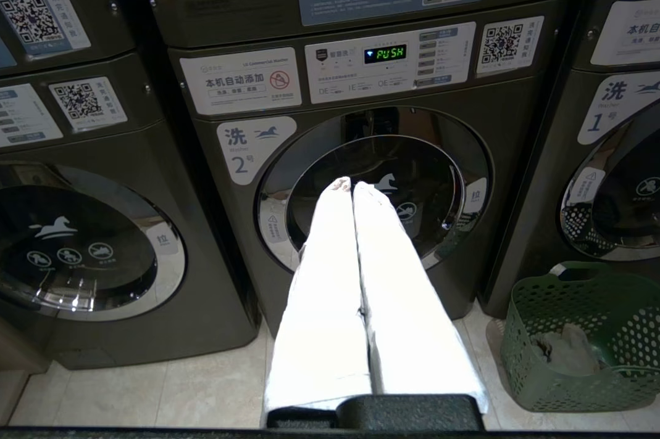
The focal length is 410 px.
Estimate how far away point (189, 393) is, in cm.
130.1
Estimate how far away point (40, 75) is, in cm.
66.3
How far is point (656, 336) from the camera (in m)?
1.063
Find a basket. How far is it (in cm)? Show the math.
Pixel: (592, 340)
Edge pixels: (604, 264), (604, 411)
Size in the image = 411 - 264 = 147 px
Actual size ≈ 41.2 cm
Depth = focal length * actual size / size in the image = 410 * 41.2 / 147 = 114.9 cm
